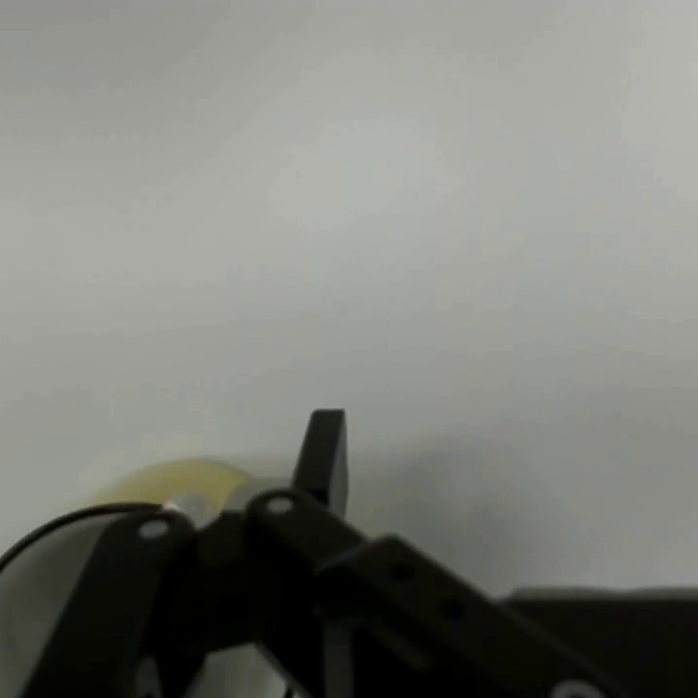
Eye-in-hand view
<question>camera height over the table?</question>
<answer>approx. 29.2cm</answer>
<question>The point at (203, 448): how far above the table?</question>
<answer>approx. 0.0cm</answer>
